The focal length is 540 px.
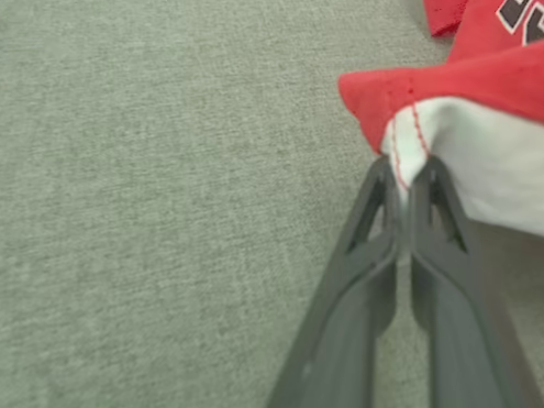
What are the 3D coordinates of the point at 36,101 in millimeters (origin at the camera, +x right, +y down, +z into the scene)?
(-70, -32, 176)

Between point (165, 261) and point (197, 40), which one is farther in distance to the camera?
point (197, 40)

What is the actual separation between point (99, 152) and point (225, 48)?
57mm

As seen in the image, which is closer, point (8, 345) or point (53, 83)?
point (8, 345)

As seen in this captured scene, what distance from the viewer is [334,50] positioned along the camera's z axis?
188mm

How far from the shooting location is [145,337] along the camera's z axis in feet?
0.43

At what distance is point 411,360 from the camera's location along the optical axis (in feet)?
0.40

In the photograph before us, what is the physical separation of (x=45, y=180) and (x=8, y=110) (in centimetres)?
3.3

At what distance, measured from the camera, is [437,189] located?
86 mm

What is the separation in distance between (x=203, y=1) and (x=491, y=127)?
0.15 metres

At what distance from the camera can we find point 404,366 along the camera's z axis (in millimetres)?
122

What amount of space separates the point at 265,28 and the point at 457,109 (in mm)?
128

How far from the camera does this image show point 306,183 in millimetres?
152

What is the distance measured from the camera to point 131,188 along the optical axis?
0.15m

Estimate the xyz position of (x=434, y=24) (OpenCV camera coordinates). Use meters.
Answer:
(0.058, -0.065, 0.184)

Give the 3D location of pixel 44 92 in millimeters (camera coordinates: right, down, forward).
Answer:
(-69, -35, 179)

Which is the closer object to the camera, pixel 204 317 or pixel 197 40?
pixel 204 317

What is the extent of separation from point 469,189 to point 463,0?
0.371 ft

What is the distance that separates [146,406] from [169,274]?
0.03m

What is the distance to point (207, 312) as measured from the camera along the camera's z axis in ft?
0.43

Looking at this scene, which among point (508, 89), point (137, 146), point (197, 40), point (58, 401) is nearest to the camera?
point (508, 89)

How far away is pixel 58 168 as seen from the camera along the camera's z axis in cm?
15.9

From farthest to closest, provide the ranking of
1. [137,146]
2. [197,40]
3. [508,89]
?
[197,40], [137,146], [508,89]
